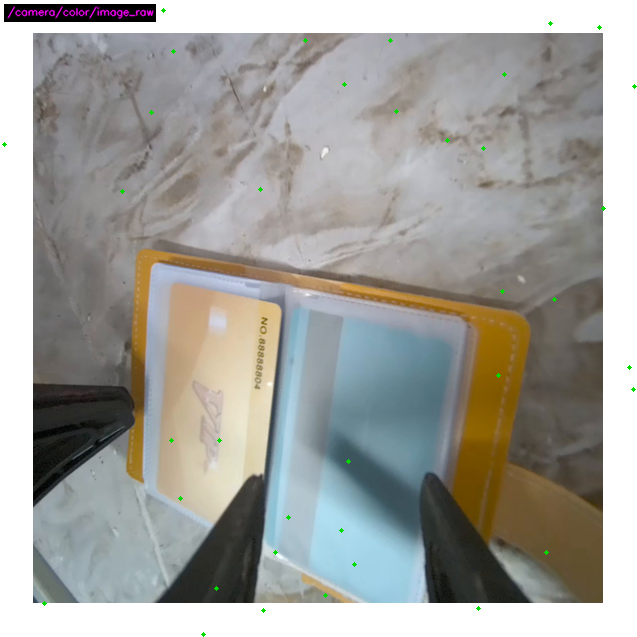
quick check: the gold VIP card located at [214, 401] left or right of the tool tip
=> Left.
